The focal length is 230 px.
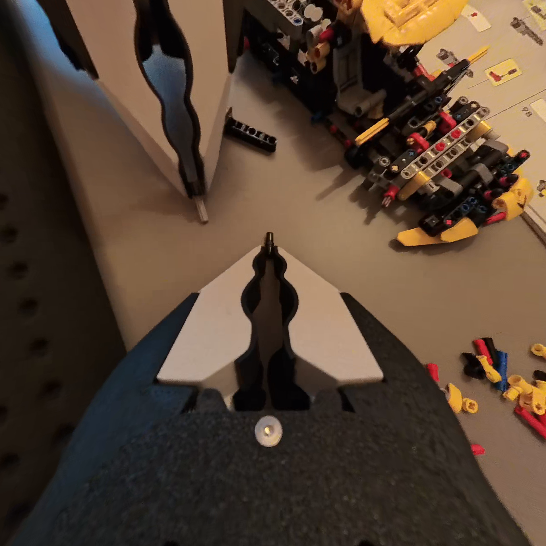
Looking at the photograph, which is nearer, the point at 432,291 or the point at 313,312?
the point at 313,312

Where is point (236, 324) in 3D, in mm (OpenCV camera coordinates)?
(-13, 18, 81)

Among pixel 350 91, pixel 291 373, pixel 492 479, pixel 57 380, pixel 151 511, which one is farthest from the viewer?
pixel 350 91

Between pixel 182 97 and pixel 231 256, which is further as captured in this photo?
pixel 182 97

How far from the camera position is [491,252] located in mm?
167

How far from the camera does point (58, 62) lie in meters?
0.177

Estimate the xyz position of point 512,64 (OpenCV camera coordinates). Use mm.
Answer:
(214, -186, 205)

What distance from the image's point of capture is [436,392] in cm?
6.0

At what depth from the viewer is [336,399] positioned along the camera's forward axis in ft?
0.191

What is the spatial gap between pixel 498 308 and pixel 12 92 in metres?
0.356

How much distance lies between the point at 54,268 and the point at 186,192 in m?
0.083

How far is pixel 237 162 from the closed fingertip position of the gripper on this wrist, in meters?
0.073

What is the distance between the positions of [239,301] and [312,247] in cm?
8.4

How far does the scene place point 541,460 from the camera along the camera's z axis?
137 mm

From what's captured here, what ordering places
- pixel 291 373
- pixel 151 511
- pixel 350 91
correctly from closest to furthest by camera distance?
pixel 151 511 → pixel 291 373 → pixel 350 91

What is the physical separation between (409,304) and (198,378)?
0.145 m

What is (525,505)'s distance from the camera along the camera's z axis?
13.1 cm

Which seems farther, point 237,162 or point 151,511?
point 237,162

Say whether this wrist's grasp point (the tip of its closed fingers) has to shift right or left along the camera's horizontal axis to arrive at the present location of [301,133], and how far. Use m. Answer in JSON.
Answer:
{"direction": "right", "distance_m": 0.023}

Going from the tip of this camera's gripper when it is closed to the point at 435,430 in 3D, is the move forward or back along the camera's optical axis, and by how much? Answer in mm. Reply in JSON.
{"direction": "back", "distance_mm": 99}

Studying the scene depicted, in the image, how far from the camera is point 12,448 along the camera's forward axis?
4.06 inches

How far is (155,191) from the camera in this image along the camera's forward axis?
0.523 feet

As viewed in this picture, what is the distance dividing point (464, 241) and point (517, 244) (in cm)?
4.2

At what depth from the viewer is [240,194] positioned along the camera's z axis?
16.4 centimetres

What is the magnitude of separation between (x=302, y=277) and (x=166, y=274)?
0.092m

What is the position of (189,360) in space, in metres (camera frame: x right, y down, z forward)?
(-0.025, 0.026, 0.069)

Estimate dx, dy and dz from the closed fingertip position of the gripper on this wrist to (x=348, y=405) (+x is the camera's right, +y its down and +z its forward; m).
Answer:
(0.020, 0.049, -0.093)
